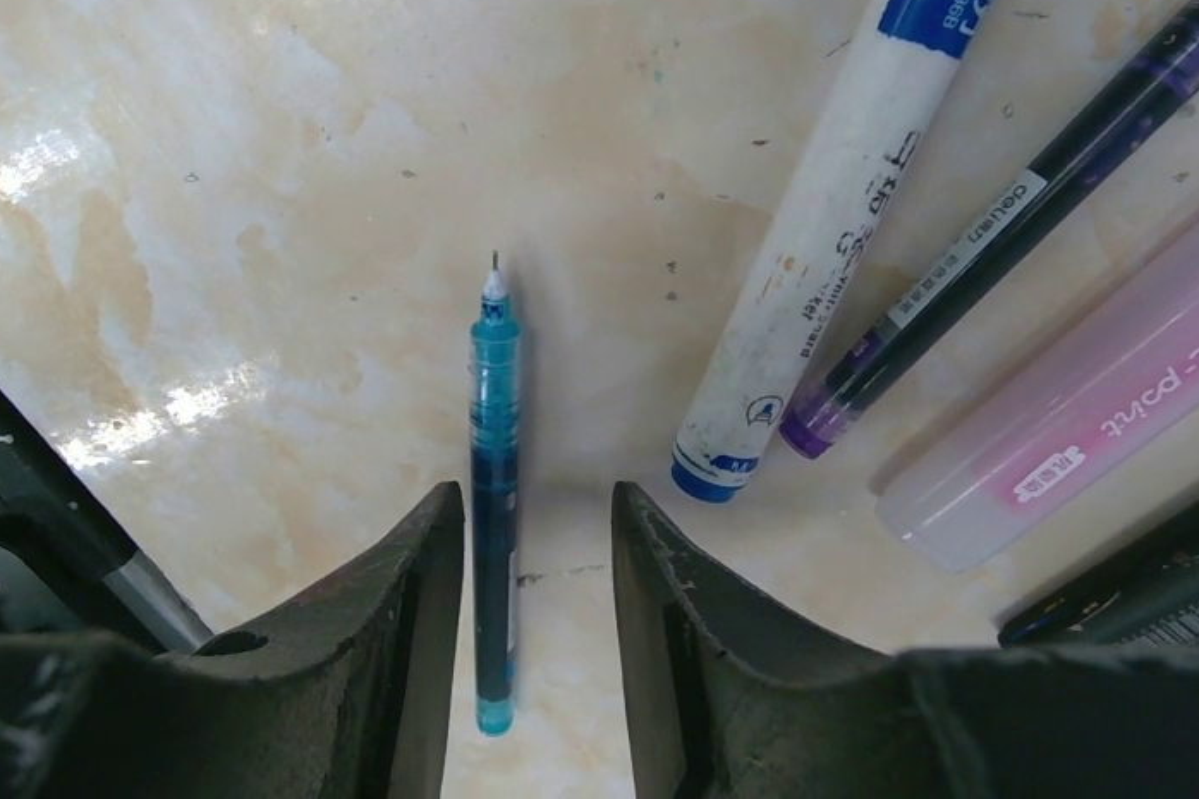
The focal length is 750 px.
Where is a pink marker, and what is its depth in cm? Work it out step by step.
Location: (1187, 327)
Edges: (1073, 328), (1161, 432)
Size in pixels = √((1161 - 1073)² + (432 - 328)²) = 136 px
Physical size ≈ 2.2 cm
Distance from the camera = focal length × physical size / size in pixels = 750 × 2.2 / 136 = 12.1 cm
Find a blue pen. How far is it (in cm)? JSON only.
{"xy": [495, 330], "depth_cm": 13.3}
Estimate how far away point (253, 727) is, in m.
0.05
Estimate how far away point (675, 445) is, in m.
0.14
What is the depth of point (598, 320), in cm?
13.7
